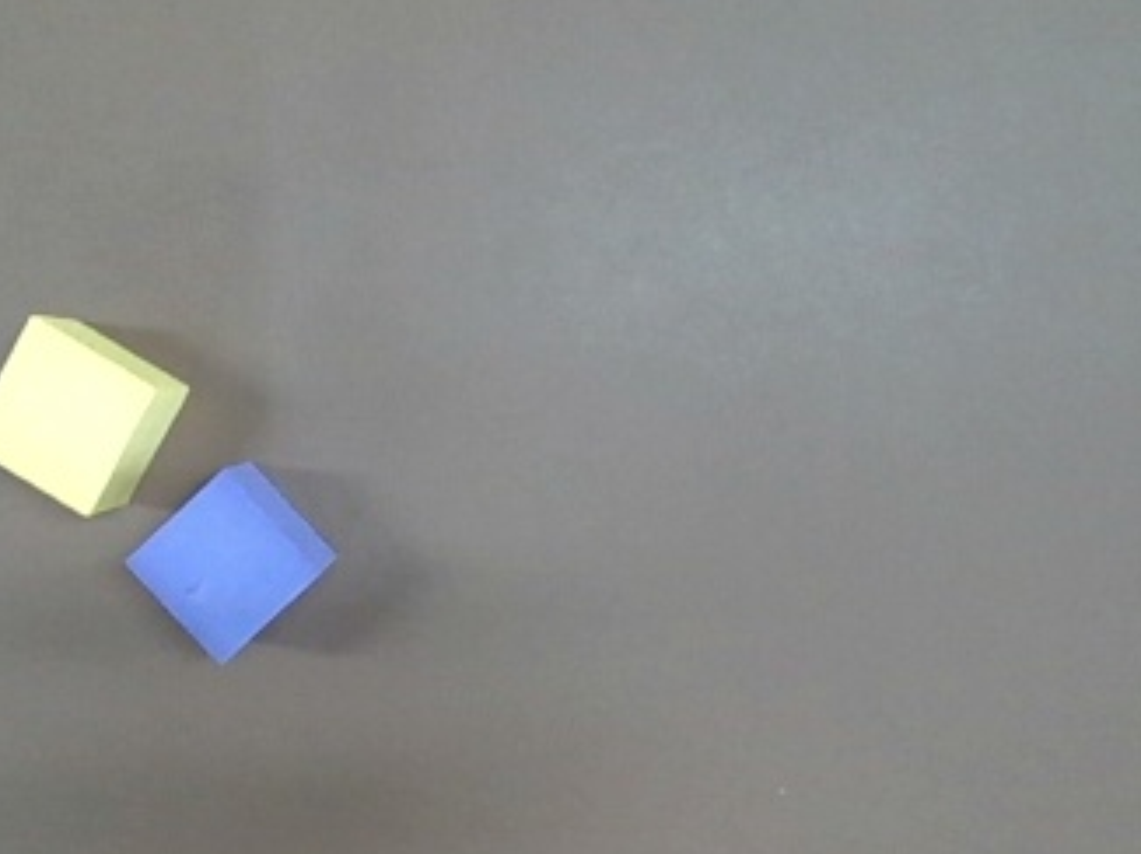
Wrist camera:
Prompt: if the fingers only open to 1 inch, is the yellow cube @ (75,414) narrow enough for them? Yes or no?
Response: no

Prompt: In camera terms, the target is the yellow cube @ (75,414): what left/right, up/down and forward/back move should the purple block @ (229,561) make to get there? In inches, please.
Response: 2.4 left, 2.4 up and 0.4 back

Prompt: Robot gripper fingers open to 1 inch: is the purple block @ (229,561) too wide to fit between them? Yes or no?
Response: yes

